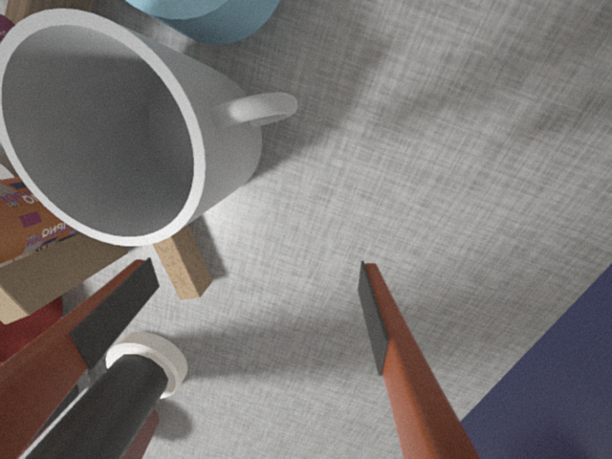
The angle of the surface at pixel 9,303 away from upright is 89°.
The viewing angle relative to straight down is 23°.
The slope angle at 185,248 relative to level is 90°.
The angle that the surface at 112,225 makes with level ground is 90°.
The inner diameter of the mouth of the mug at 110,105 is 90 mm.
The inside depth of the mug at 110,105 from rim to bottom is 96 mm.
